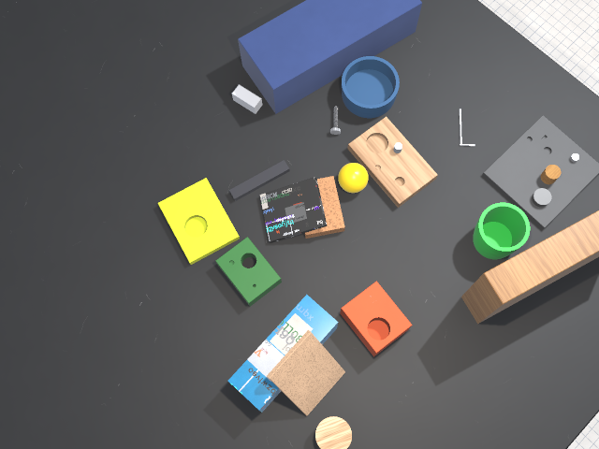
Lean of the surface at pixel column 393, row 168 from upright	90°
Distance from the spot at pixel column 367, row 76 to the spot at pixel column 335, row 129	0.09 m
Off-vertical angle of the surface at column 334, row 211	90°
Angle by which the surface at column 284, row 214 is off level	21°
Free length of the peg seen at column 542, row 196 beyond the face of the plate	0.01 m
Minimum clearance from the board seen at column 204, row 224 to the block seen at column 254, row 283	0.01 m
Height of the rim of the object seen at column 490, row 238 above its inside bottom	0.05 m
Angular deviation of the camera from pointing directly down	17°
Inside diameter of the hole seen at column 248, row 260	0.02 m
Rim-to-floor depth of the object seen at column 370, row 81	0.03 m
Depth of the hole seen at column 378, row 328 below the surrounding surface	0.02 m
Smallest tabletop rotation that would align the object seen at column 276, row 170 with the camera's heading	63°
